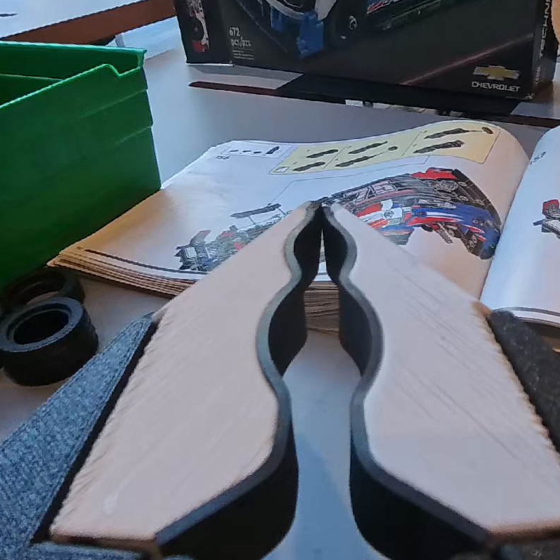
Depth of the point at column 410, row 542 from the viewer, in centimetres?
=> 7.1 centimetres.
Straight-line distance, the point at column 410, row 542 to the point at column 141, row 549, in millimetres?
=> 32 millimetres.
